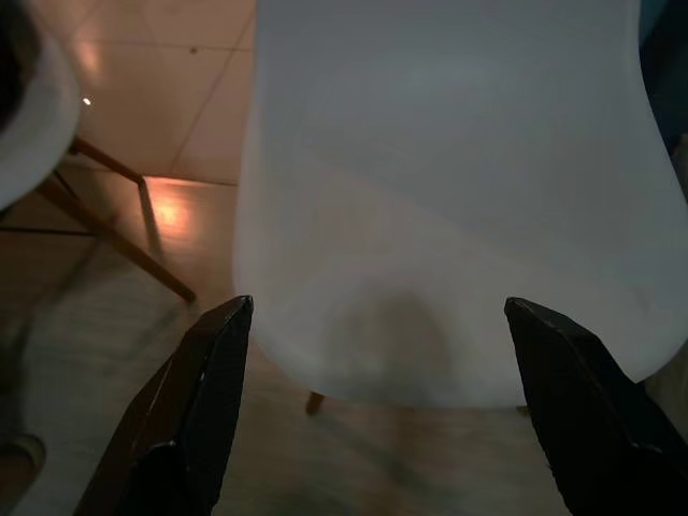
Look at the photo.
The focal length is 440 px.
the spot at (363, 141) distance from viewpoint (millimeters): 508
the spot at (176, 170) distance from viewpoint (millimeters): 1080
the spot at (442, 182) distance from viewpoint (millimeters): 488
